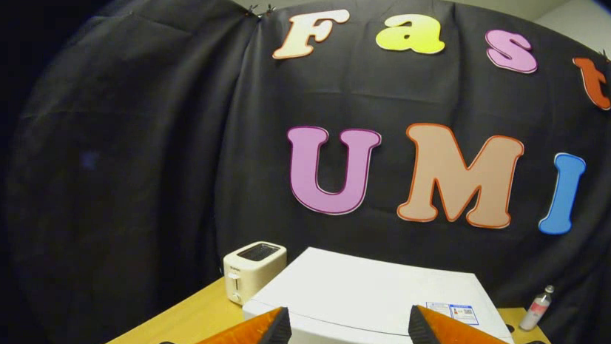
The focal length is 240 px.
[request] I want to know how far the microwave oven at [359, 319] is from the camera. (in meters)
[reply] 0.233 m.
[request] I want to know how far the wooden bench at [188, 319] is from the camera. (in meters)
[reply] 0.429 m.
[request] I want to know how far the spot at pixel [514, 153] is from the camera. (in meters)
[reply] 0.451 m.
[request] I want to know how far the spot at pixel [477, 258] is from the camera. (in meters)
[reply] 0.460 m.
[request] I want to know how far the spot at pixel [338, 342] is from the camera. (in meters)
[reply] 0.199 m.
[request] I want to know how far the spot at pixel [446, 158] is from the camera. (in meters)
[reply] 0.525 m.
